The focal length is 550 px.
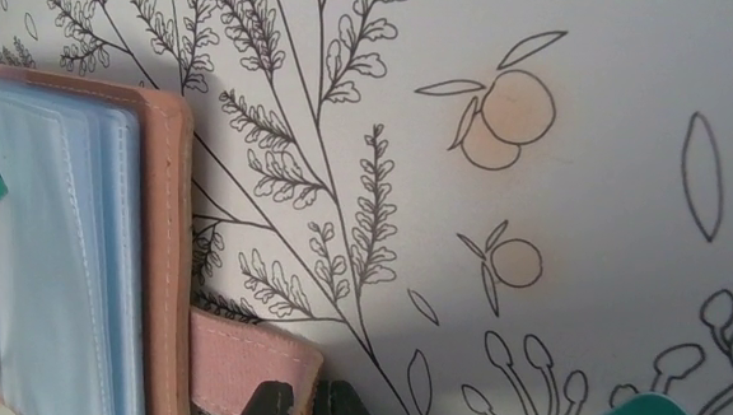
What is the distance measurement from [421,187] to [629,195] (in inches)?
1.03

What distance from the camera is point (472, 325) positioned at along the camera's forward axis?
0.265 ft

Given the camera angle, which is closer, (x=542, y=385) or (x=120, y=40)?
(x=542, y=385)

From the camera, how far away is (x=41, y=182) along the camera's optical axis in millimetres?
112

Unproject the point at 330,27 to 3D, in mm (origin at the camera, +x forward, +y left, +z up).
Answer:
(83, 6, 27)

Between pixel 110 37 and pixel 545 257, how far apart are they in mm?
93

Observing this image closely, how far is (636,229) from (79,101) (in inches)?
3.87

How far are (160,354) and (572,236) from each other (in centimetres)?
8.1

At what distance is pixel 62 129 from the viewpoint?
0.103m

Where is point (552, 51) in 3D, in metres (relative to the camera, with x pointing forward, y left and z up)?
(0.069, -0.022, 0.019)

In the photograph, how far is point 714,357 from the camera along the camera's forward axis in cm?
6.7

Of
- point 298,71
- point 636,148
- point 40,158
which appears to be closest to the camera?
point 636,148

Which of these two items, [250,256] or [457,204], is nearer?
[457,204]

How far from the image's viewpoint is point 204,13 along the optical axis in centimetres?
9.4

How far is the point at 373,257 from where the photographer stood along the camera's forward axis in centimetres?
8.7

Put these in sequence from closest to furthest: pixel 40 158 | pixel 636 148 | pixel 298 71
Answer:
pixel 636 148
pixel 298 71
pixel 40 158

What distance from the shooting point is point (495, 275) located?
0.255 ft

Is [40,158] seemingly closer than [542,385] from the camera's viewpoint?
No

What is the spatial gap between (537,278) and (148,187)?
0.230ft

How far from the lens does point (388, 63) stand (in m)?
0.080

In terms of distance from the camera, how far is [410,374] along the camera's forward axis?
0.088 metres

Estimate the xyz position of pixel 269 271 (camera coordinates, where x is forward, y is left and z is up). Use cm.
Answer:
(9.8, 1.8, -1.2)

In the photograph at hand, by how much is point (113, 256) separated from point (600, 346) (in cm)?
8.5
